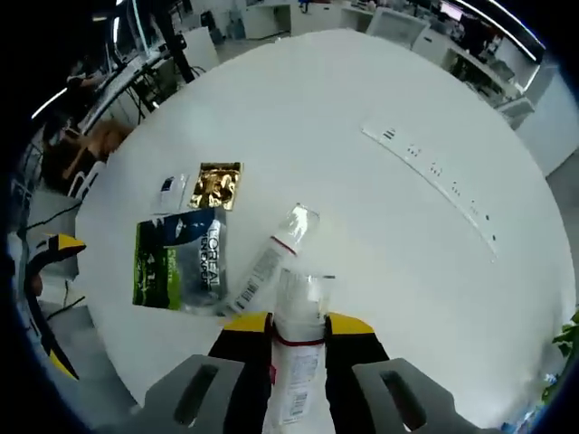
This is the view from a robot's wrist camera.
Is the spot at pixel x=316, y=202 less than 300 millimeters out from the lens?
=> yes
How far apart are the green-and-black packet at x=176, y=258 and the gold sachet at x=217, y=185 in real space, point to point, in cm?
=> 9.9
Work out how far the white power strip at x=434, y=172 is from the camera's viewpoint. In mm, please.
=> 212
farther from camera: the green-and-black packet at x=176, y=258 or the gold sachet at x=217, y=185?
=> gold sachet
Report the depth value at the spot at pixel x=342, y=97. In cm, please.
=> 26.2
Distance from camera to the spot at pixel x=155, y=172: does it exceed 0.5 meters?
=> no
